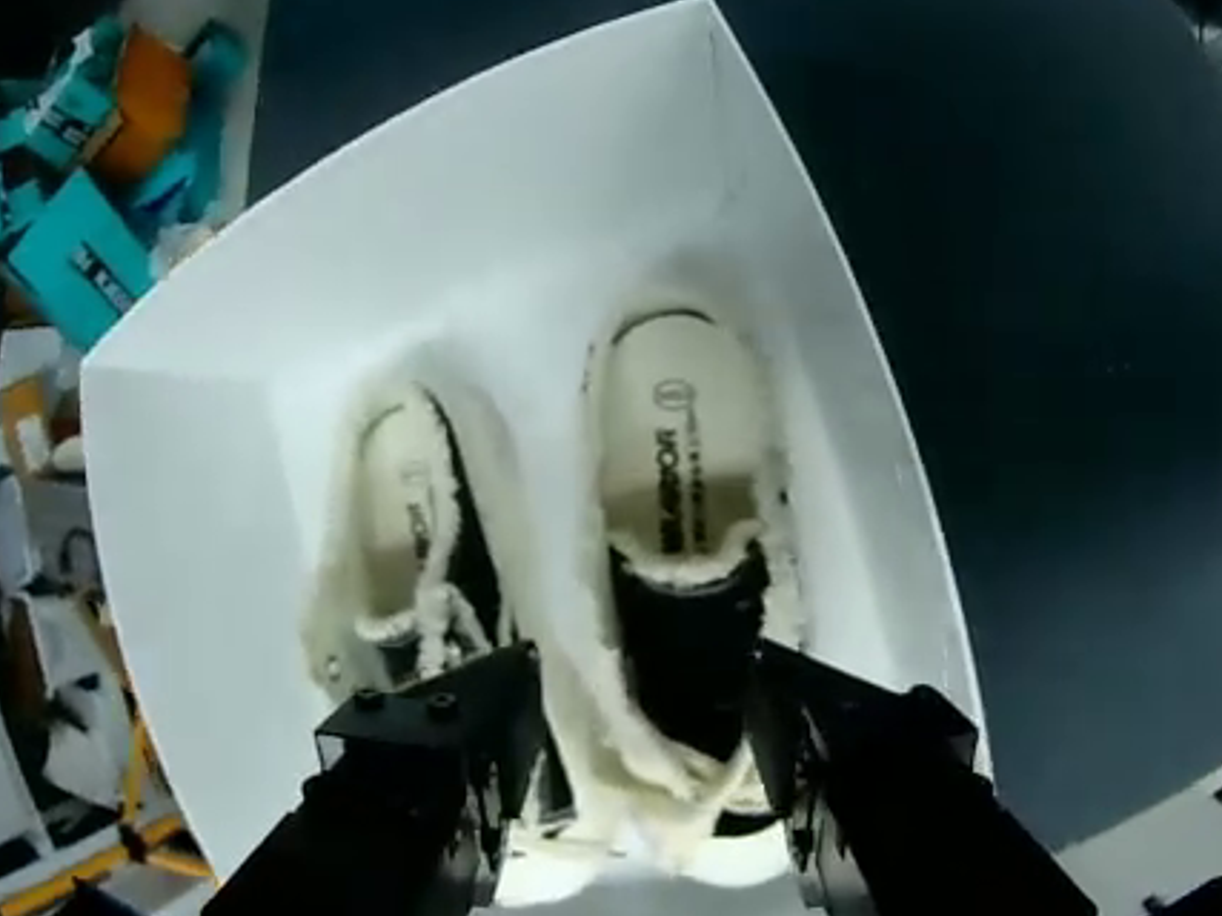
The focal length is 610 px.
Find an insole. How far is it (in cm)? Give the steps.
Location: (679, 382)
Opposite edges: (602, 435), (765, 435)
Span in pixels = 765 - 602 = 163 px
Physical span ≈ 6.6 cm
Distance from the camera = focal length × physical span / span in pixels = 610 × 6.6 / 163 = 24.7 cm
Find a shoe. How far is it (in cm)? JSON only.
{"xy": [439, 591], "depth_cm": 19.4}
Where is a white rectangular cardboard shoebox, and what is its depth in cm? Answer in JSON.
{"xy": [616, 167], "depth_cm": 21.6}
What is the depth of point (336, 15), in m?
0.335
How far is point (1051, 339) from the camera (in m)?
0.242
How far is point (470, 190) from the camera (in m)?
0.202
